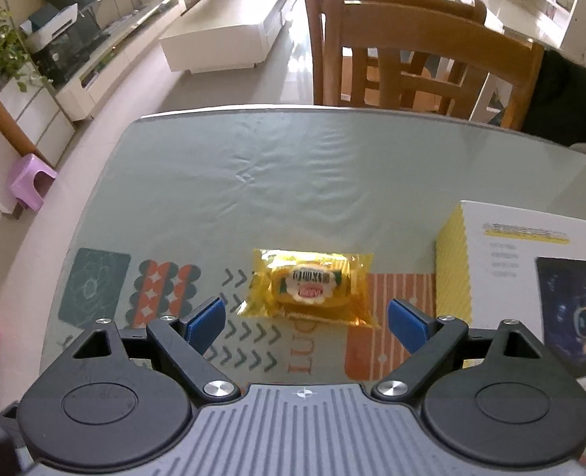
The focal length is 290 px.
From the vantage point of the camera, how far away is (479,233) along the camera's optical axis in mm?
207

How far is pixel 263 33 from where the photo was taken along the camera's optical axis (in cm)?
151.6

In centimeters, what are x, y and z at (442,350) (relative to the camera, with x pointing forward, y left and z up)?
(7.0, -4.0, -3.1)

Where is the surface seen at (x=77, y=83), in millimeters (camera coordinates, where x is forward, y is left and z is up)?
(1480, 1564, 1075)

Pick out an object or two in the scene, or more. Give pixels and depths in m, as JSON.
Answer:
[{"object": "yellow snack packet", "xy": [309, 289], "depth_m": 0.240}, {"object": "patterned counter", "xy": [303, 165], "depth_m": 0.343}, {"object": "box", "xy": [542, 277], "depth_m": 0.181}]

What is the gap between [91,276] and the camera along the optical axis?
0.302 meters

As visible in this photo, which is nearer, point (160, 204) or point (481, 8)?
point (160, 204)

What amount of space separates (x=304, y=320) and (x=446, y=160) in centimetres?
26.0

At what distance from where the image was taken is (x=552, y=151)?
1.066ft

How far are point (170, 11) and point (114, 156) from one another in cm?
308.2

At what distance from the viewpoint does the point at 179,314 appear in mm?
275

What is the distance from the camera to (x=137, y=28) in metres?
2.004

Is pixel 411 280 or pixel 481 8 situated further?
pixel 481 8

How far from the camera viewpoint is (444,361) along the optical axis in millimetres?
67

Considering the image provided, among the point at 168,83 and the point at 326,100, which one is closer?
the point at 326,100

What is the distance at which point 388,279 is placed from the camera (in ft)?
0.892

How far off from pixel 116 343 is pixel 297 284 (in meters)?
0.180

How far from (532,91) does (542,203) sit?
0.255 m
